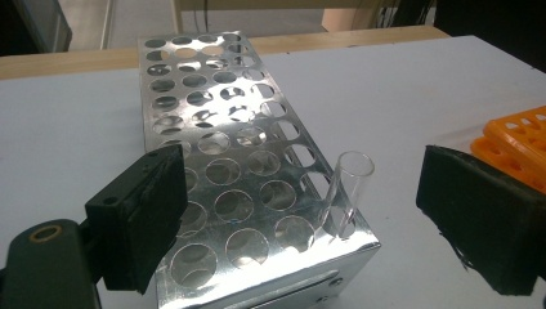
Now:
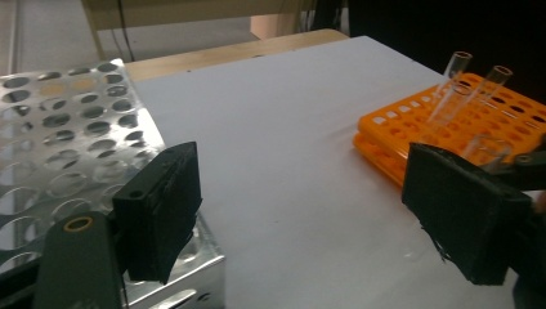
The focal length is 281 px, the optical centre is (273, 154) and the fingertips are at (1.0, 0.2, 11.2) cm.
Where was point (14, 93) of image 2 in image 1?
[155, 52]
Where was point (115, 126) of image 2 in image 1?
[248, 94]
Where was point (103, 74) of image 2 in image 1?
[229, 43]
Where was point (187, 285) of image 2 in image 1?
[340, 265]
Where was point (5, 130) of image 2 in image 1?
[153, 85]
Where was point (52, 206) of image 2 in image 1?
[203, 162]
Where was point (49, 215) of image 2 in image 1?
[203, 169]
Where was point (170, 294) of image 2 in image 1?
[322, 272]
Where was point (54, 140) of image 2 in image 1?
[196, 99]
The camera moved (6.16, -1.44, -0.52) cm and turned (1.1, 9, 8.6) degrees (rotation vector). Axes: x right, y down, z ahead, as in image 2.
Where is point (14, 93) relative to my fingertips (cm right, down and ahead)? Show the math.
In image 1: (155, 52)
Lens distortion: small
With the camera's turn undone = (155, 52) rotated by (-1.1, -9, -8.6) degrees = (85, 73)
Disparity in x = 85 - 14 = 71 px
Pixels from centre = 85 - 273 = -188 px
Depth = (focal length × move right - pixels from centre × move ahead) / disparity = (281 × 6.16 - (-188) × (-0.52)) / 71 = (1730.96 - 97.76) / 71 = 1633.2 / 71 = 23.0 cm
Right of the camera ≈ -21.4 cm
Down from the camera ≈ -5.1 cm
From the fingertips = (right, down, depth) - fingertips = (-21.4, -5.1, 23.0) - (1.0, 0.2, 11.2) = (-22.4, -5.3, 11.8) cm
Between the fingers? no
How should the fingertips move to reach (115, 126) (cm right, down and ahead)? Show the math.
In image 1: (248, 94)
Lens distortion: small
With the camera's turn undone = (248, 94) rotated by (-1.1, -9, -8.6) degrees = (194, 106)
Disparity in x = 194 - 115 = 79 px
Pixels from centre = 194 - 273 = -79 px
Depth = (focal length × move right - pixels from centre × move ahead) / disparity = (281 × 6.16 - (-79) × (-0.52)) / 79 = (1730.96 - 41.08) / 79 = 1689.88 / 79 = 21.4 cm
Right of the camera = (x - centre x) × depth / focal length = (115 - 273) × 21.4 / 281 = -12.0 cm
Down from the camera = (y - centre y) × depth / focal length = (126 - 154) × 21.4 / 281 = -2.1 cm
From the fingertips = (right, down, depth) - fingertips = (-12.0, -2.1, 21.4) - (1.0, 0.2, 11.2) = (-13.0, -2.3, 10.2) cm
Between the fingers? no
